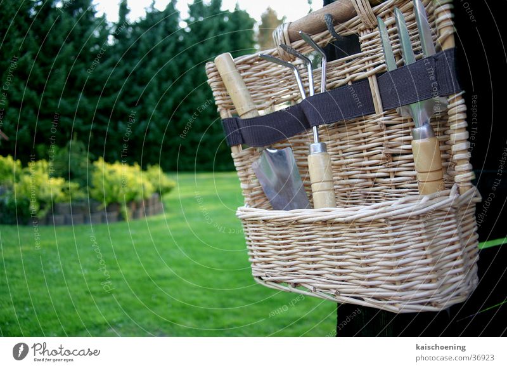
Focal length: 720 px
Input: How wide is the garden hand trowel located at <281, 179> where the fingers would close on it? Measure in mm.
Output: approx. 65 millimeters
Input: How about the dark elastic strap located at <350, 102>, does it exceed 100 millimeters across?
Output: no
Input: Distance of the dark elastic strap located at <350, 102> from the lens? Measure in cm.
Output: approx. 112 centimeters
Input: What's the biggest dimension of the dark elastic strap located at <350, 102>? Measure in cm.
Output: approx. 37 centimeters
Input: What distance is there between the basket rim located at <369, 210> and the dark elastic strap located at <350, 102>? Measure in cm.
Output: approx. 22 centimeters
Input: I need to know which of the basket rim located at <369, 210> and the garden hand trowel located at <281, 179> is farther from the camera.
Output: the garden hand trowel
